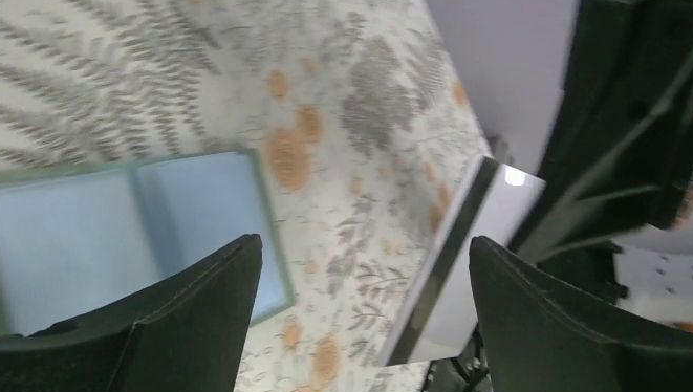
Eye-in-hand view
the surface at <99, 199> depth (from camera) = 8.2in
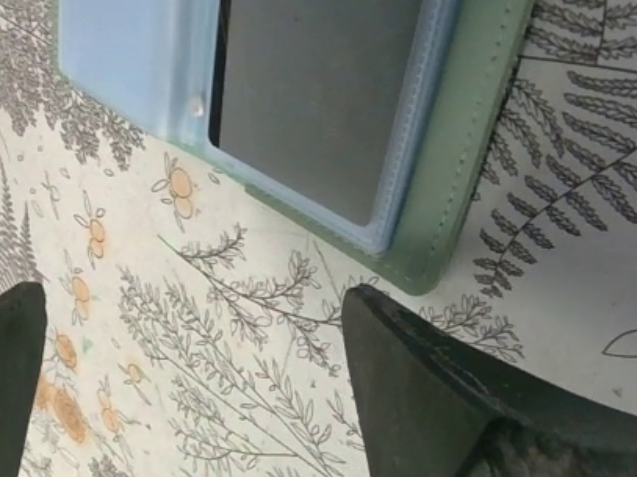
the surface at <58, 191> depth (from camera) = 10.3in
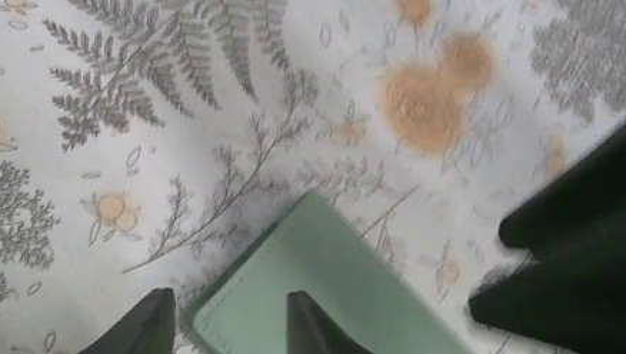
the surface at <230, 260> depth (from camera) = 9.4in
